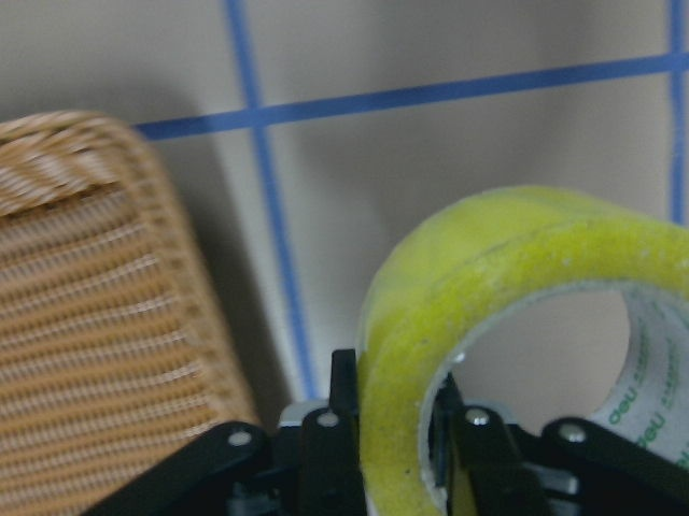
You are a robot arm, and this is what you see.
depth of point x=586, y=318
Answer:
12.6 in.
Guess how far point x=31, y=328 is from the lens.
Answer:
11.4 in.
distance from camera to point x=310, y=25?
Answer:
10.5 in.
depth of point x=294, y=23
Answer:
10.5 in.
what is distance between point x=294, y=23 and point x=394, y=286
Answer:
7.4 in.
